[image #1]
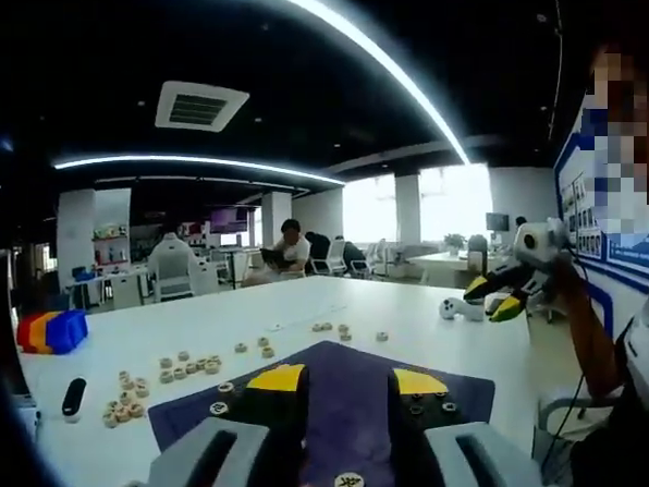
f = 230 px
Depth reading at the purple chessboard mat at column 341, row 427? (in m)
0.21
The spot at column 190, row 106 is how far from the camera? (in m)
1.76
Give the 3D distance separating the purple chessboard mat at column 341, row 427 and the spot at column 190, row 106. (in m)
2.69
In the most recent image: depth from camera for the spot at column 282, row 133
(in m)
3.26
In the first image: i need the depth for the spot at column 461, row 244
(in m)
2.88
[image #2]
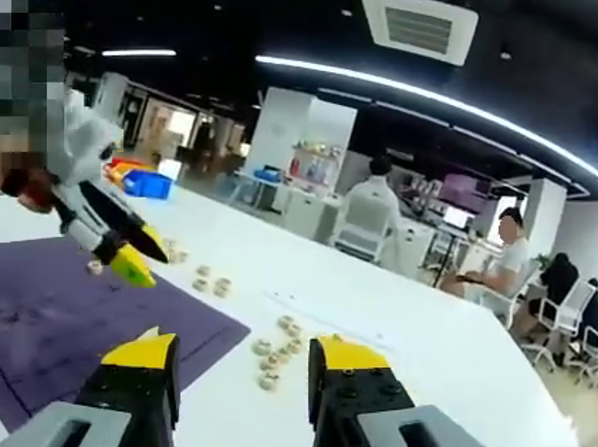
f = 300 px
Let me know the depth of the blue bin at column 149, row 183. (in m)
0.95
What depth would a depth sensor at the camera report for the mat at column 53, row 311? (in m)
0.27
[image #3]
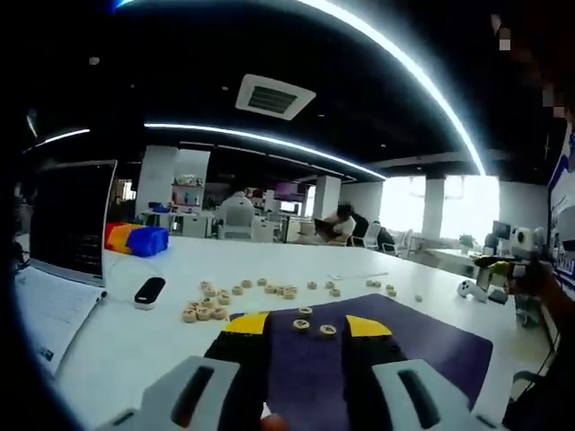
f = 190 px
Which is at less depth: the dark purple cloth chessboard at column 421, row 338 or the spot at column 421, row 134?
dark purple cloth chessboard at column 421, row 338
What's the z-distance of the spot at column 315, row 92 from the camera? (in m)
1.95
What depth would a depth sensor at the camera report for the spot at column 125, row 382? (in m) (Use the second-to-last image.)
0.07
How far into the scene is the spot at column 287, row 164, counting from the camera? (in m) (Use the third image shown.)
5.92
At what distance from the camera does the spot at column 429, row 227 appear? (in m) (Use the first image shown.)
4.67
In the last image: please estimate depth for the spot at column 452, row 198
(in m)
3.65
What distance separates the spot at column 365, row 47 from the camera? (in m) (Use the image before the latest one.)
2.90
